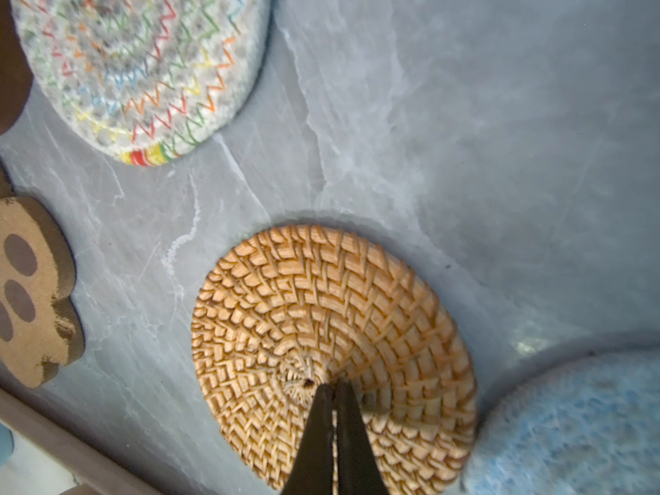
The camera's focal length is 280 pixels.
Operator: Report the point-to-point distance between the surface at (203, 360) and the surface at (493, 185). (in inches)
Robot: 4.7
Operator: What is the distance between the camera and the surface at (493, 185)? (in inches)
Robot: 2.9
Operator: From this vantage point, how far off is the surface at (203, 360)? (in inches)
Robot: 4.6
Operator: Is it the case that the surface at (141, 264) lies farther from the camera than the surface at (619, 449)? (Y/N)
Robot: Y
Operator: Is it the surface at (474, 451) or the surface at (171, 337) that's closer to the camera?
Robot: surface at (474, 451)
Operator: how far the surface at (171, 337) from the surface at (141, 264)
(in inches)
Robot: 1.3
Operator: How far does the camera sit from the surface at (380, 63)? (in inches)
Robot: 3.0
